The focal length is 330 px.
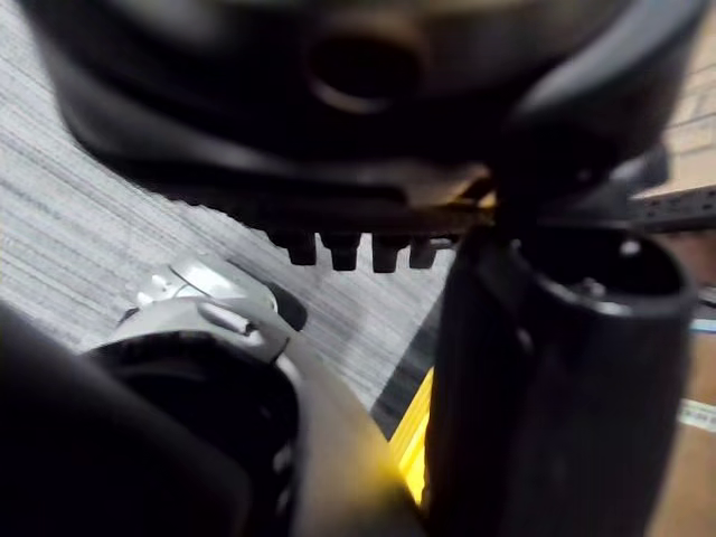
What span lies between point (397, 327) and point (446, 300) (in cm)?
68.2

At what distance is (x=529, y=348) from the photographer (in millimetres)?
44

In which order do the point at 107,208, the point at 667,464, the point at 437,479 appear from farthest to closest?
1. the point at 107,208
2. the point at 437,479
3. the point at 667,464

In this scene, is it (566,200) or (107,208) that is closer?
(566,200)

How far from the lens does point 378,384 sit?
0.72 m

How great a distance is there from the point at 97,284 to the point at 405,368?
550mm

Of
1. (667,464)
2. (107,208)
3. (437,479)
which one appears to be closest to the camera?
(667,464)

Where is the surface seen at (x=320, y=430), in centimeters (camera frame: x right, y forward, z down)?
(-1.2, 7.8, 3.3)

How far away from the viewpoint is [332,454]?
2.95 inches

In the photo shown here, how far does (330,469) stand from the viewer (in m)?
0.07

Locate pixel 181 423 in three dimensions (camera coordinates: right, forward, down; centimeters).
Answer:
(-3.8, 6.6, 2.7)

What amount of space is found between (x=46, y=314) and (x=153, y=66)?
628mm

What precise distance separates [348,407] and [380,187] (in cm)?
6.7

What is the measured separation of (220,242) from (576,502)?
605 millimetres

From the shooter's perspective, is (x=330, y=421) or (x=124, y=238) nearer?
(x=330, y=421)

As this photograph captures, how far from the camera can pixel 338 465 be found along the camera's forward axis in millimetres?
74

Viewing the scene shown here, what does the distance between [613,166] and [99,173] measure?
0.65 m

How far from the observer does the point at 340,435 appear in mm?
81

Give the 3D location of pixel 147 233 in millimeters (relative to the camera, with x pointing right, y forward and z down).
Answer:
(-354, 523, -85)

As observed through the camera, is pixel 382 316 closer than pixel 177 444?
No

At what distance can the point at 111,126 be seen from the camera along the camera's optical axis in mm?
47

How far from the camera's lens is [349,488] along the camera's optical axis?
7.1 centimetres

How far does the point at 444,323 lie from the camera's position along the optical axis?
2.53 inches
